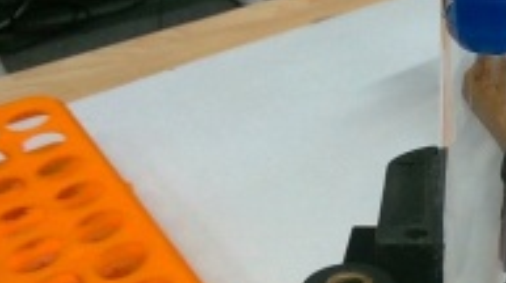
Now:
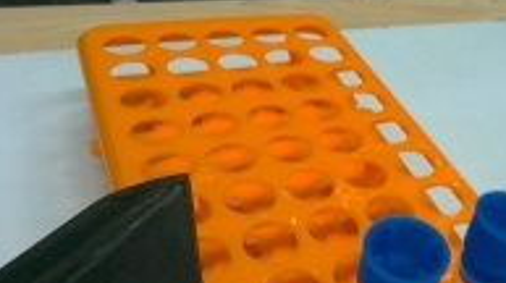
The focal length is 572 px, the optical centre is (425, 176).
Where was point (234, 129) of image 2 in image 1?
out of view
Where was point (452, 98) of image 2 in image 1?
[242, 134]
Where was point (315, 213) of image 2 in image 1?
out of view
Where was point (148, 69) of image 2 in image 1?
out of view
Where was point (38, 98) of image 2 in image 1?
out of view
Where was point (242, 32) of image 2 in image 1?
out of view
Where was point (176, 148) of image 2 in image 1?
out of view
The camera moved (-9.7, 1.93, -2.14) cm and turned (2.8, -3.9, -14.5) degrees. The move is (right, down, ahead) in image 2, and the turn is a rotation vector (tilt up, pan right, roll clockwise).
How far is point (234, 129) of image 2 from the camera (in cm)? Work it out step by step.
Match in image 1: out of view, so can't triangulate
Depth by eye ≈ 22.9 cm
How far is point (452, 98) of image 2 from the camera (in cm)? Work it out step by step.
Match in image 1: (242, 134)
Lens distortion: small
Without the rotation = (242, 134) rotated by (-2.8, 3.9, 14.5) degrees = (297, 124)
Shift in x = 297 − 452 = -155 px
Pixels from centre = 297 − 425 = -128 px
Depth = (focal length × move right − pixels from centre × move ahead) / shift = (572 × (-9.7) − (-128) × (-2.14)) / (-155) = (-5548.4 − 273.92) / (-155) = -5822.32 / (-155) = 37.6 cm
